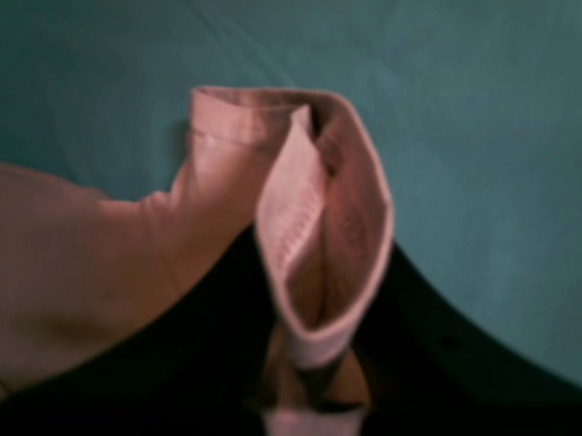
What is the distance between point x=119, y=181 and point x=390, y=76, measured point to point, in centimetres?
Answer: 17.6 cm
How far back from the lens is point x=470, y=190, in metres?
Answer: 0.134 m
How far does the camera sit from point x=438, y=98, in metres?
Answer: 0.143 m
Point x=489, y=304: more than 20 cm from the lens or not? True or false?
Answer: false
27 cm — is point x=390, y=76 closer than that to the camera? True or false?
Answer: true
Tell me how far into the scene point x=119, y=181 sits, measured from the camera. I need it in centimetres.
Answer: 22.2 cm
